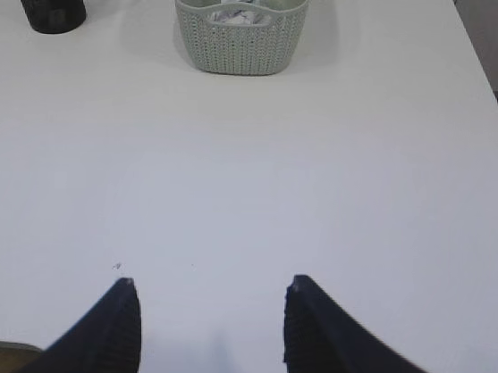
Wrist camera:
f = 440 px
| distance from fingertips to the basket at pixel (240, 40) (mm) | 417 |
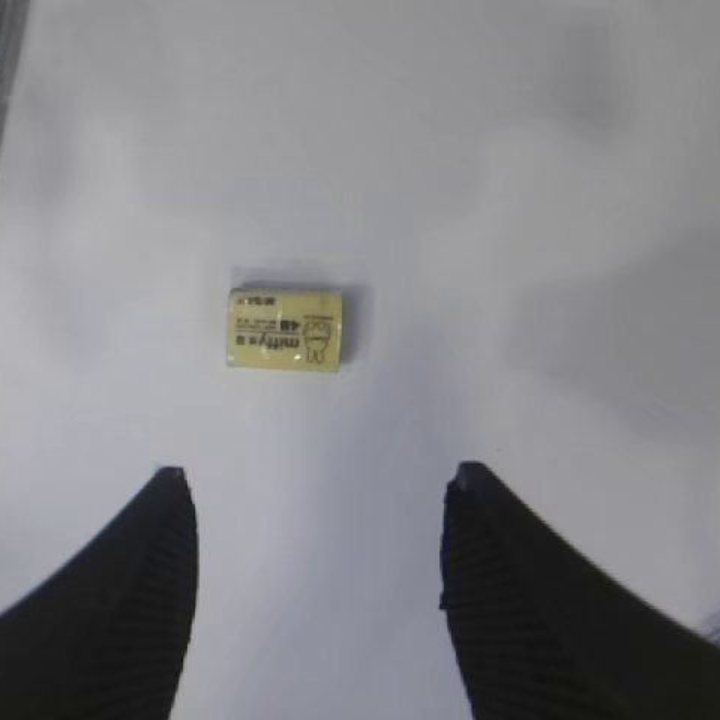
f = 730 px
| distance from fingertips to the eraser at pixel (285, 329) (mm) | 88 |
